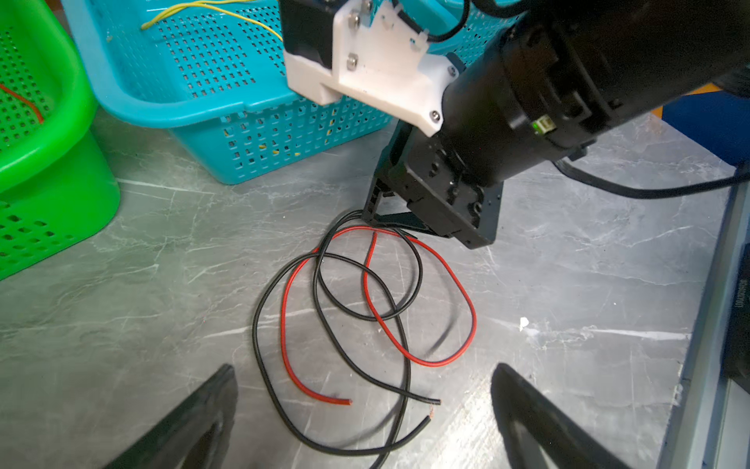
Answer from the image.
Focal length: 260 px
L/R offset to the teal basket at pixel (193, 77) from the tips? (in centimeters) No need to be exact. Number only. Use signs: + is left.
19
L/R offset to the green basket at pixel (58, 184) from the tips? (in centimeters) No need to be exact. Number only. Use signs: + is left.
18
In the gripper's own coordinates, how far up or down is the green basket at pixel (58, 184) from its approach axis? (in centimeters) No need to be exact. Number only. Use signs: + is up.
4
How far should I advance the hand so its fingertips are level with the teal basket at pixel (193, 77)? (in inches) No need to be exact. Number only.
11
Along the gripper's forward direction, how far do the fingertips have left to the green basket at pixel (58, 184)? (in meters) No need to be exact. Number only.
0.08
